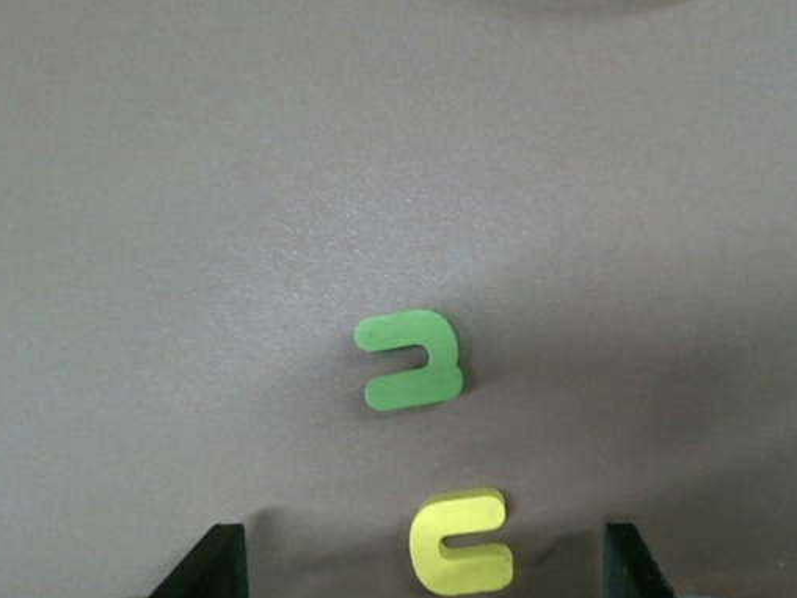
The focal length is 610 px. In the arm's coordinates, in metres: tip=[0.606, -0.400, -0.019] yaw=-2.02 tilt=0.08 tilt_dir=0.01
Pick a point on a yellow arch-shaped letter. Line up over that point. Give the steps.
Yellow arch-shaped letter: at (447, 570)
Where the gripper would land: (426, 536)
Offset right in the picture ≈ 0.007 m
Offset up in the picture ≈ -0.002 m
Picture right, in the arm's axes = (cos(yaw), sin(yaw)) = (cos(-2.02), sin(-2.02)) = (-0.434, -0.901)
Picture up, in the arm's axes = (-sin(yaw), cos(yaw)) = (0.901, -0.434)
Move = offset right * picture right + offset up * picture up = 0.007 * (-0.434, -0.901) + (-0.002) * (0.901, -0.434) = (-0.005, -0.005) m
New position = tip + move = (0.606, -0.400) + (-0.005, -0.005) = (0.601, -0.405) m
Length of the move = sqrt((-0.005)^2 + (-0.005)^2) = 0.007 m
Already lined up (within 0.02 m)? 0.007 < 0.02, so yes
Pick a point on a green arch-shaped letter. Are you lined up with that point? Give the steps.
Green arch-shaped letter: at (430, 385)
Where the gripper would land: (426, 536)
Offset right in the picture ≈ 0.004 m
Offset up in the picture ≈ 0.043 m
Picture right, in the arm's axes = (cos(yaw), sin(yaw)) = (cos(-2.02), sin(-2.02)) = (-0.434, -0.901)
Picture up, in the arm's axes = (-sin(yaw), cos(yaw)) = (0.901, -0.434)
Move = offset right * picture right + offset up * picture up = 0.004 * (-0.434, -0.901) + 0.043 * (0.901, -0.434) = (0.037, -0.022) m
New position = tip + move = (0.606, -0.400) + (0.037, -0.022) = (0.643, -0.422) m
Length of the move = sqrt(0.037^2 + (-0.022)^2) = 0.043 m
Lined up (within 0.02 m)? 0.043 >= 0.02, so no
